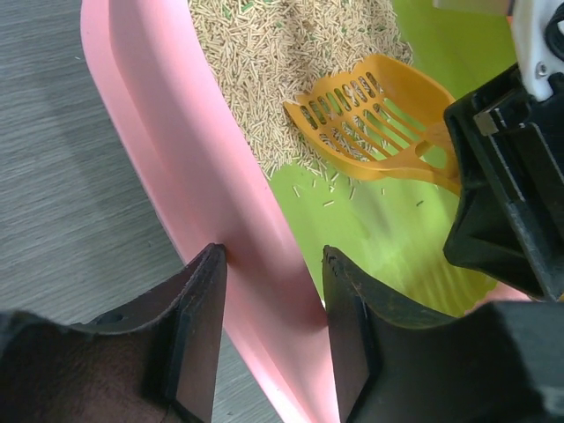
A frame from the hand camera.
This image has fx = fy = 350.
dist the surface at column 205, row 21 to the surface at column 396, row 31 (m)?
0.173 m.
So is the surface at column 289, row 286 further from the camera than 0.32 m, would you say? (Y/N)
N.
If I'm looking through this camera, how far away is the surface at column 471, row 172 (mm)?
160 mm.
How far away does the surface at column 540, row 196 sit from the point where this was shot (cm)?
13.9 cm.
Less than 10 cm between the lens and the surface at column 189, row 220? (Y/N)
N.
